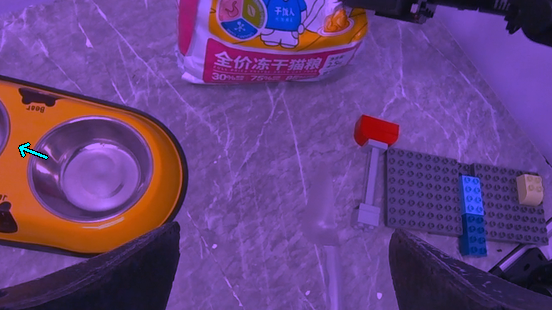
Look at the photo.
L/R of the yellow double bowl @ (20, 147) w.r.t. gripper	left
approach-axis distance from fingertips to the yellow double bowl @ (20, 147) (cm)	22.7
